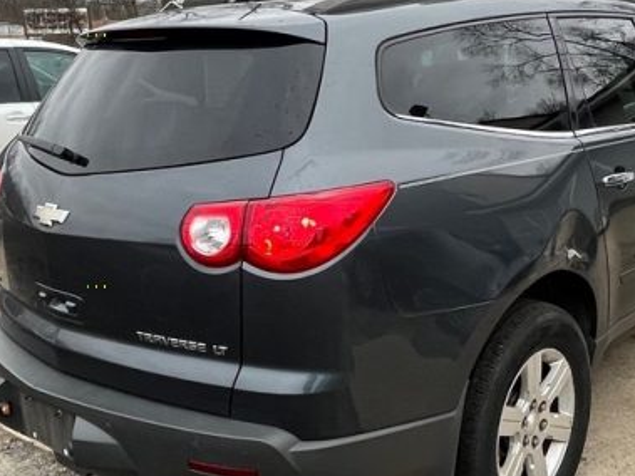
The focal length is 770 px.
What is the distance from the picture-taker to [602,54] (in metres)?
2.80

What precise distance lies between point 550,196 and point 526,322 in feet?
1.27

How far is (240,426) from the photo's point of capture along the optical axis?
1873 mm

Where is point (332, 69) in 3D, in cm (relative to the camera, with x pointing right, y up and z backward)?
(4, 43, -197)

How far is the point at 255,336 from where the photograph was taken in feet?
6.07

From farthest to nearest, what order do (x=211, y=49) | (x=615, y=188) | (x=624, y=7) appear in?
(x=624, y=7) → (x=615, y=188) → (x=211, y=49)

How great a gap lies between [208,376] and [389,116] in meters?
0.79

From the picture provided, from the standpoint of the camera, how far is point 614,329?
2.73m

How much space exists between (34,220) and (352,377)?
1065 mm

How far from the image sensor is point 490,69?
7.66 ft

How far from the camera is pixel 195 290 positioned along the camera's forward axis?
6.24 ft

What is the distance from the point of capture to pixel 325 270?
5.90 ft

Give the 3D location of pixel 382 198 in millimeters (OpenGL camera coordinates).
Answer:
(161, 96, -1856)

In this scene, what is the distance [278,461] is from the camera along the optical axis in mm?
1847

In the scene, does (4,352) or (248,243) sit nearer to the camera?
(248,243)

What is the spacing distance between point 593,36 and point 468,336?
1.45 m

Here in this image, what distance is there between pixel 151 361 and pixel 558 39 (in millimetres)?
1724

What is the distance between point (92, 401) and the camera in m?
2.13

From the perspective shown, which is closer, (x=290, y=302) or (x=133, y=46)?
(x=290, y=302)

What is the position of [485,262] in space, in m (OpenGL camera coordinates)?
(0.45, -0.07, -2.04)

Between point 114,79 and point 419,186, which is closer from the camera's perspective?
point 419,186

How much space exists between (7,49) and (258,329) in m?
6.15

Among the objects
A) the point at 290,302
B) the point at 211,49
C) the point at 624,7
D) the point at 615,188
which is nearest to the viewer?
the point at 290,302
